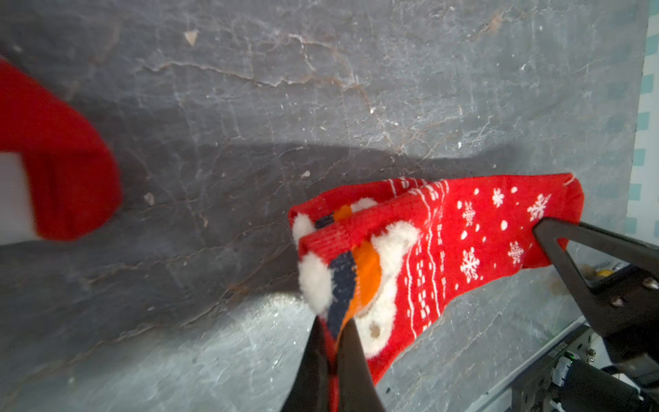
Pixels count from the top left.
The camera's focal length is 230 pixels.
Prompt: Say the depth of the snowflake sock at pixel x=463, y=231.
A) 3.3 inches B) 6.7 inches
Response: B)

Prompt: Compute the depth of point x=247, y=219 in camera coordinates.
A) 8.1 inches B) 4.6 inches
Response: B)

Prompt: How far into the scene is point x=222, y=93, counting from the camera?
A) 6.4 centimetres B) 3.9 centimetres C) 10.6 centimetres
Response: C)

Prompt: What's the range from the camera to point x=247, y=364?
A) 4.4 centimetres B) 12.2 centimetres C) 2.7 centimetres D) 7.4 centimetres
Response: B)

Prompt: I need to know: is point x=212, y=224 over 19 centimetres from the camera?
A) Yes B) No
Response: B)

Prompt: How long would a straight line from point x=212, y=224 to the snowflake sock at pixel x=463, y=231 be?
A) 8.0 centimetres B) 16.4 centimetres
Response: B)

